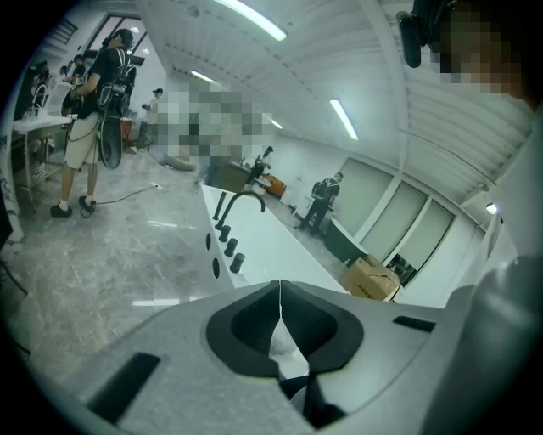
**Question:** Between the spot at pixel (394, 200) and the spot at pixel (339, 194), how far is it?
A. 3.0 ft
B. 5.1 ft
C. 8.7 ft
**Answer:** B.

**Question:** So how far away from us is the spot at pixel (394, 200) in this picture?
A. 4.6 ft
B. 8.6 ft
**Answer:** B.

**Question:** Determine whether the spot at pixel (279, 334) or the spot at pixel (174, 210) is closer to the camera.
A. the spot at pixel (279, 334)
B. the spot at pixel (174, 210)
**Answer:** A.

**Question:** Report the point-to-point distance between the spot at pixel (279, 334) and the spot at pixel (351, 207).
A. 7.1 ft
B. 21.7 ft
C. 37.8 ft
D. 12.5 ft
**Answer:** D.

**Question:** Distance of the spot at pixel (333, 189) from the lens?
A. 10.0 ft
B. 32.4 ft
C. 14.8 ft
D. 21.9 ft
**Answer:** A.

